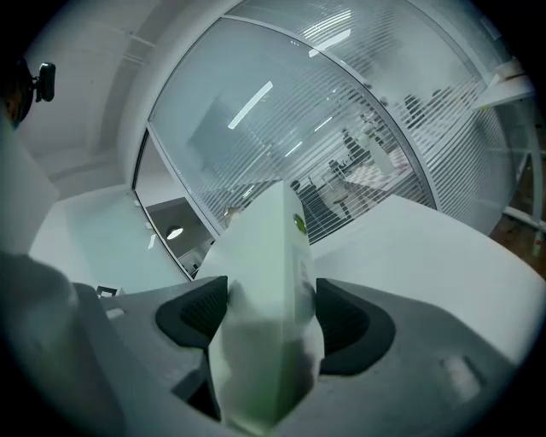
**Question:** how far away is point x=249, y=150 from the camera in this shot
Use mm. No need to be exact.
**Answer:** 559

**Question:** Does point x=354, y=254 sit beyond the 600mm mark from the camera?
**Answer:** nope

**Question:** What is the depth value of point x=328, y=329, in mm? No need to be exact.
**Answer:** 61

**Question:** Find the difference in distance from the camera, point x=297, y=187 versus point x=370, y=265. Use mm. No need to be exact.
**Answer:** 291

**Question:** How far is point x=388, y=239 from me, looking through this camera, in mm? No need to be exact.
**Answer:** 269

